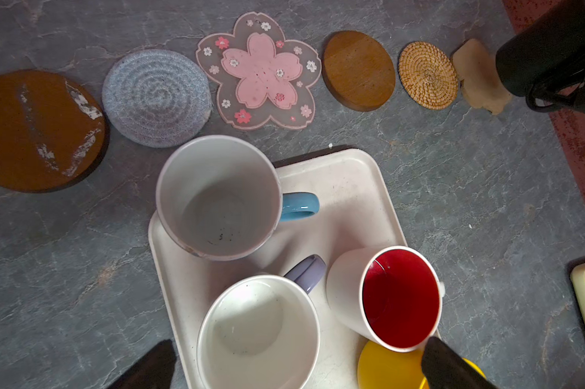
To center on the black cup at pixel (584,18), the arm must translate right.
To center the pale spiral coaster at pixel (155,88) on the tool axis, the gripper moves 0.153 meters to the left and 0.074 meters up.
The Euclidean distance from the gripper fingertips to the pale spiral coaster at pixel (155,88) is 0.288 meters.
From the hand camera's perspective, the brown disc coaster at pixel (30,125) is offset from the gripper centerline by 0.048 meters up.
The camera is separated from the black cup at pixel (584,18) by 0.278 meters.
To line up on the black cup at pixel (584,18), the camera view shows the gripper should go up.
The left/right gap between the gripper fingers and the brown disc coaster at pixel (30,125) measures 0.244 meters to the left.
